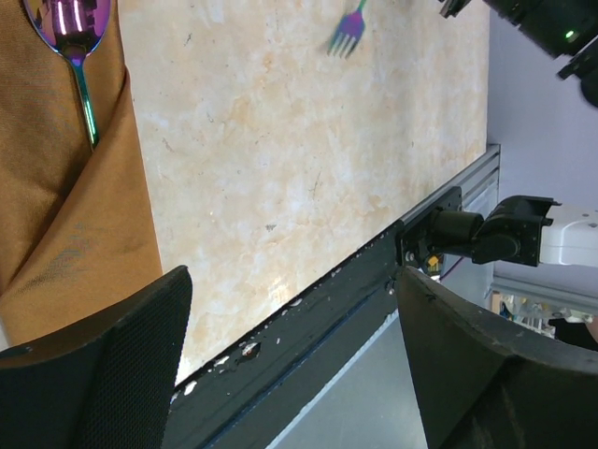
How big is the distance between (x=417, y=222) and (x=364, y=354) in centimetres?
18.5

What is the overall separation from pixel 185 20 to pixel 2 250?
172mm

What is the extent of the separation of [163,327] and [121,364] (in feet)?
0.091

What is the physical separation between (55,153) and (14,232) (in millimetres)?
43

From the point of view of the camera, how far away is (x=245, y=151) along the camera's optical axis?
0.311m

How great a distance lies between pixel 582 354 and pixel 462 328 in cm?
2.3

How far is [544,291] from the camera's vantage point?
839 millimetres

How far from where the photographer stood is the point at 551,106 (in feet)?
2.293

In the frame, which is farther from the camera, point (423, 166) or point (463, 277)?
point (463, 277)

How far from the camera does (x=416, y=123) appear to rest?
513mm

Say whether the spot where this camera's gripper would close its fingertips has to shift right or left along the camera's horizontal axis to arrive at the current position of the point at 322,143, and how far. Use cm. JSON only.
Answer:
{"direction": "right", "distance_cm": 2.4}

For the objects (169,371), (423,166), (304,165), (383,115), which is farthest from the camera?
(423,166)

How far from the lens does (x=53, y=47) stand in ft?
0.638

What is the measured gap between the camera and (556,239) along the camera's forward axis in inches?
17.83

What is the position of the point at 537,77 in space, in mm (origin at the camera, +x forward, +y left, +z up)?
(691, -410, 253)

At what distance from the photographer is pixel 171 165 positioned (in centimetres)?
26.5

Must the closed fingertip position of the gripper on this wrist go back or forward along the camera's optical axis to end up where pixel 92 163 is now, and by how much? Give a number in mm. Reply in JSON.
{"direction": "forward", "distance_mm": 61}

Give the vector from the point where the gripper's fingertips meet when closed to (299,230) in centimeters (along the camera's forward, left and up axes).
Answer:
(22.5, -0.2, 1.4)

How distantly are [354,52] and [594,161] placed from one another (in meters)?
0.544

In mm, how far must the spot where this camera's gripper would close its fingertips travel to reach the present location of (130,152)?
135

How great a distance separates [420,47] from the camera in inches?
19.43

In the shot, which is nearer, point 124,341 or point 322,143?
point 124,341

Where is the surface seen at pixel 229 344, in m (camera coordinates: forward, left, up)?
(0.330, 0.057, -0.098)

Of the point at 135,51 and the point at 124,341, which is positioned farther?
the point at 135,51

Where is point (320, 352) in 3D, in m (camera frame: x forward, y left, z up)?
(0.419, -0.022, -0.132)

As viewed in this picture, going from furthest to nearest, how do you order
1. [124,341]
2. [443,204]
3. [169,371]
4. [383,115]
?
[443,204], [383,115], [169,371], [124,341]

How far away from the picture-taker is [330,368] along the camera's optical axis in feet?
1.434
